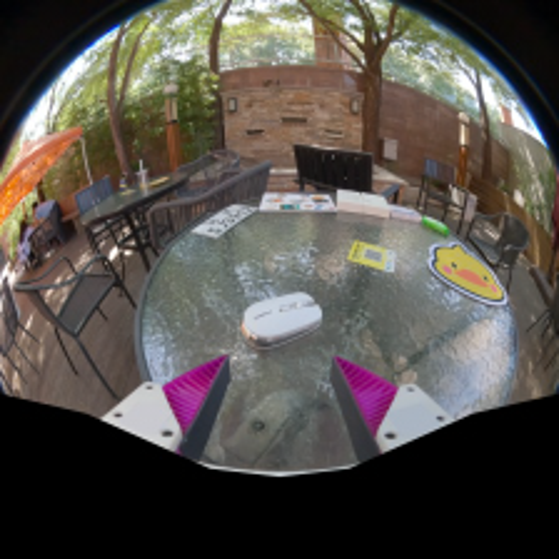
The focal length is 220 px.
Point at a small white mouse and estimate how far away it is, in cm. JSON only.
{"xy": [278, 320], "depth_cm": 24.2}
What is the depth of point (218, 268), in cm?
35.9
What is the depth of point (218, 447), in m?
0.15
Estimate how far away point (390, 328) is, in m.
0.25
